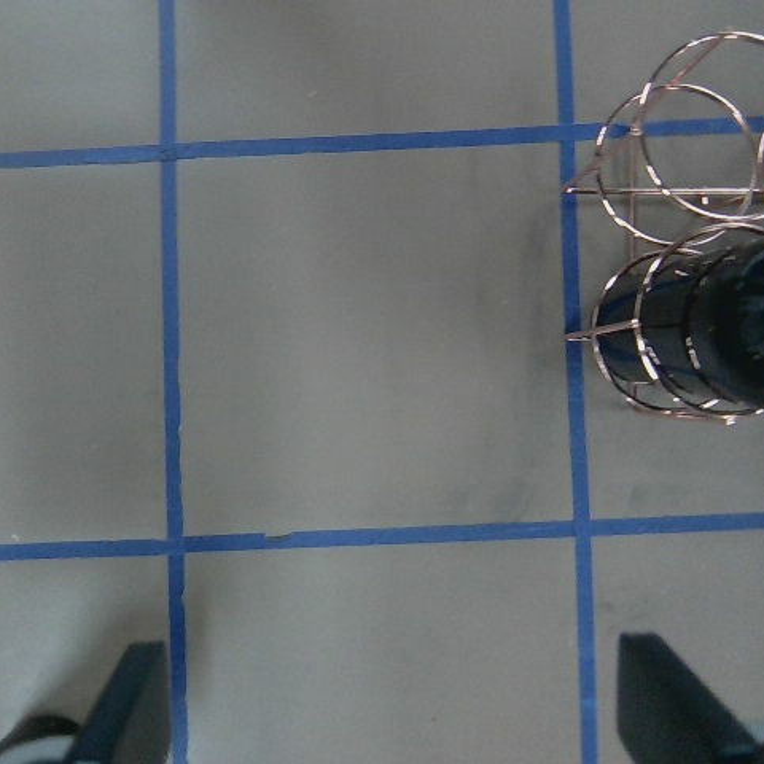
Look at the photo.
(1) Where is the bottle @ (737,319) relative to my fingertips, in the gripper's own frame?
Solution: 13.9 centimetres right, 7.1 centimetres up, 12.2 centimetres forward
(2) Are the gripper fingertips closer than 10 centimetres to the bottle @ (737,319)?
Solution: No
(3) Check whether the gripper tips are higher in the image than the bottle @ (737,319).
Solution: No
